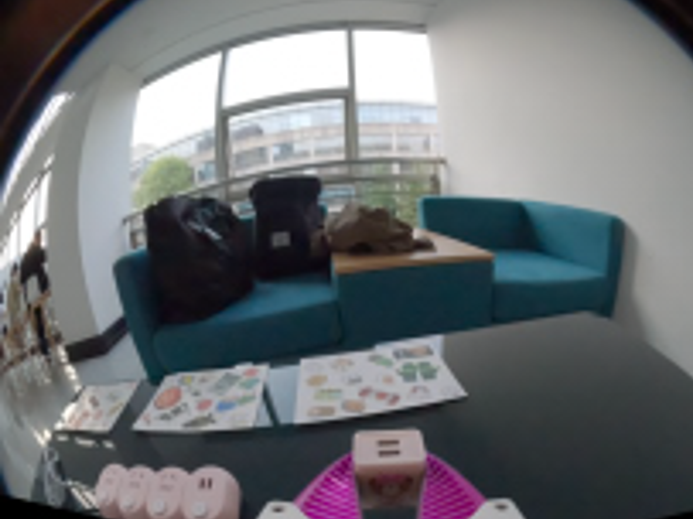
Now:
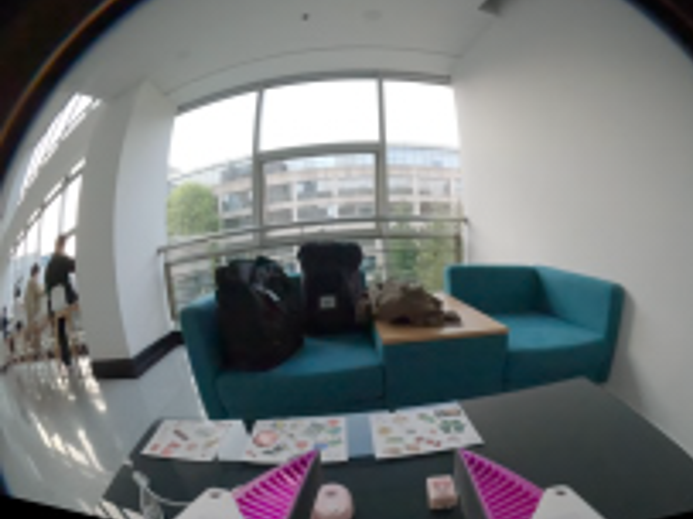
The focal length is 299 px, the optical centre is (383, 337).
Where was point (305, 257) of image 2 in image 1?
[257, 195]
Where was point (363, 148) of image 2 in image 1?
[331, 94]
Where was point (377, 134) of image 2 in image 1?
[346, 81]
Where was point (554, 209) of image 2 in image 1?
[540, 141]
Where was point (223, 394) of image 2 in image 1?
[160, 351]
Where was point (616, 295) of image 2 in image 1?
[616, 229]
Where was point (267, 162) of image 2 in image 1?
[231, 116]
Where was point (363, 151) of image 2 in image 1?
[331, 97]
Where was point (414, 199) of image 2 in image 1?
[387, 142]
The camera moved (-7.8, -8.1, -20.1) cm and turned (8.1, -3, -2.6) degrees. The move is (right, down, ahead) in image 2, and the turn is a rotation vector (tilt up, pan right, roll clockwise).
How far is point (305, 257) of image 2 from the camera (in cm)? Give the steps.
Match in image 1: (257, 195)
Lens distortion: too large to triangulate
Estimated depth ≈ 139.1 cm
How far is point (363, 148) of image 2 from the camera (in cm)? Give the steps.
Match in image 1: (331, 94)
Lens distortion: too large to triangulate
Estimated depth ≈ 278.0 cm
